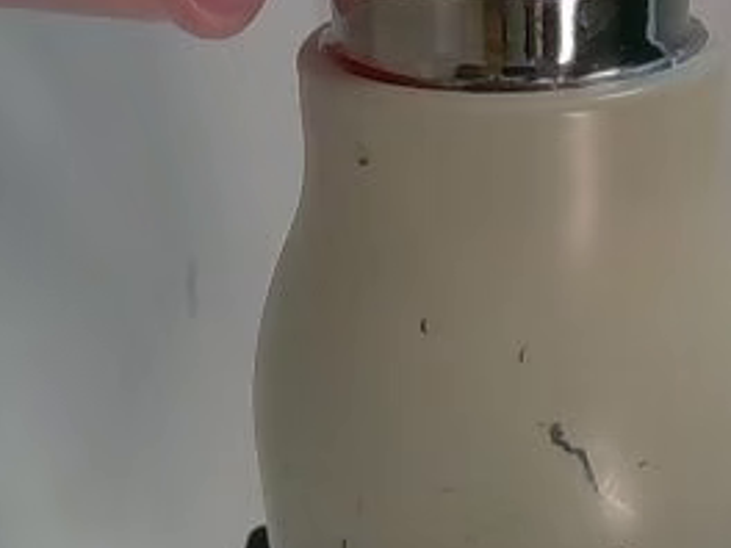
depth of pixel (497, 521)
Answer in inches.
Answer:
5.2in
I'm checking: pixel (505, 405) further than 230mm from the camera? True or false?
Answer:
false
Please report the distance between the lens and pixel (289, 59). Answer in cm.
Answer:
48.7cm
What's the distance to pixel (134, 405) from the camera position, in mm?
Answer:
321mm
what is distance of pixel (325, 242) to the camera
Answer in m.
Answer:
0.136m
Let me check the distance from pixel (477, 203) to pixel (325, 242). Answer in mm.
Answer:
23mm
